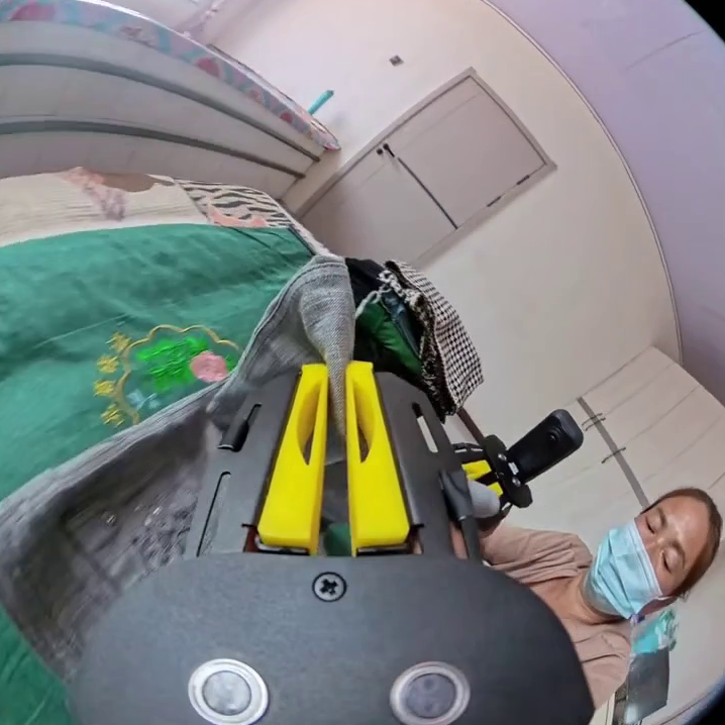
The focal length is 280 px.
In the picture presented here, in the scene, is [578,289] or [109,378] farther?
[578,289]

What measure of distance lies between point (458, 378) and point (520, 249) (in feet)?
8.016

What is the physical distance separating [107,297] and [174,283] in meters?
0.167

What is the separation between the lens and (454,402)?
92.5 centimetres

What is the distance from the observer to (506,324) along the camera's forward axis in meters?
2.984

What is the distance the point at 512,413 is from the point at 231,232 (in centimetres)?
369.6

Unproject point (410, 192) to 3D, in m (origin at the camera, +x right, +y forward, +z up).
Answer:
(0.504, 2.547, 1.701)

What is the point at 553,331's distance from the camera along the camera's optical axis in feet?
9.450

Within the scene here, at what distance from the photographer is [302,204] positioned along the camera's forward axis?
2760 millimetres

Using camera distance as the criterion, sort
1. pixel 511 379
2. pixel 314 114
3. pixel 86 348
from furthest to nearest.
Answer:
pixel 511 379
pixel 314 114
pixel 86 348

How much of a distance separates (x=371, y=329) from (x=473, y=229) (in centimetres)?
241.1

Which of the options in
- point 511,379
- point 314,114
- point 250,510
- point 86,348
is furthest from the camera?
point 511,379

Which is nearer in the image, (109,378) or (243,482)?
(243,482)

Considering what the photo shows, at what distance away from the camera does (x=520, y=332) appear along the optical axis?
298.4cm

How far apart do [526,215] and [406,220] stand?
1268mm

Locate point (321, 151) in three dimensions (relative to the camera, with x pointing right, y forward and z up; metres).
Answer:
(-0.373, 2.394, 2.130)

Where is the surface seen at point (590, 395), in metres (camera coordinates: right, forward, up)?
(2.964, 2.999, -0.398)

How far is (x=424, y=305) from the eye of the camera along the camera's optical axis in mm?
867

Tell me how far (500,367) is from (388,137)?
279.1 cm

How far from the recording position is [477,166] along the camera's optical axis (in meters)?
2.296

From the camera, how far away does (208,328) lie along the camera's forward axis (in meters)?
0.537

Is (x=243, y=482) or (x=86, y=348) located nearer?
(x=243, y=482)

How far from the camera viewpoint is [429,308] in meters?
0.889
